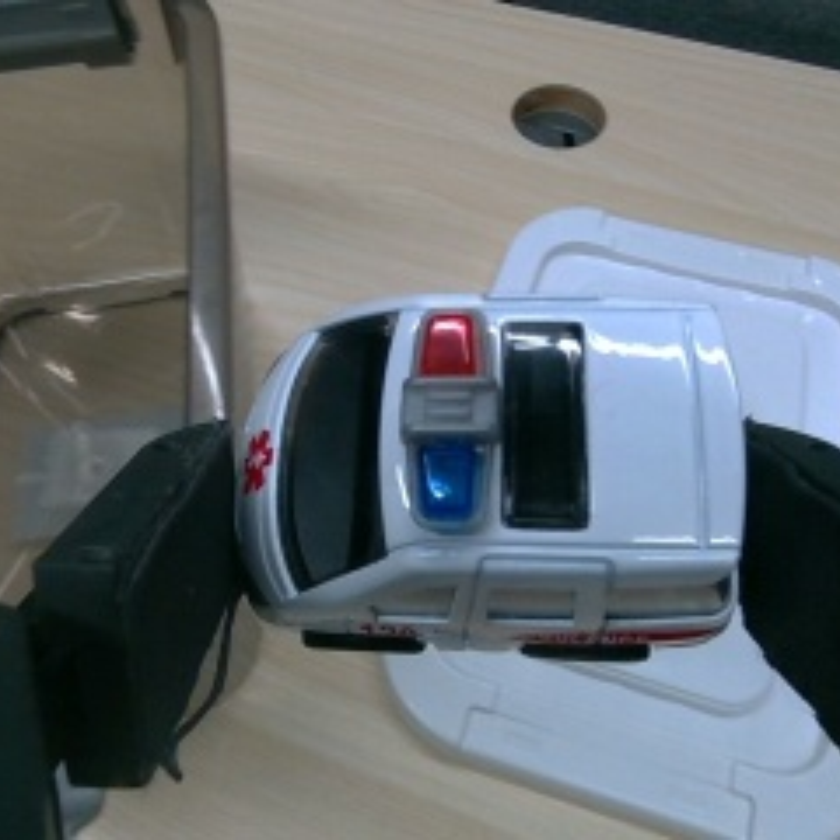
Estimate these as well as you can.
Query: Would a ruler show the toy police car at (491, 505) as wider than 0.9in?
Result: yes
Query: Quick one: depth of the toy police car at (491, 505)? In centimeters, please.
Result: 7.9cm
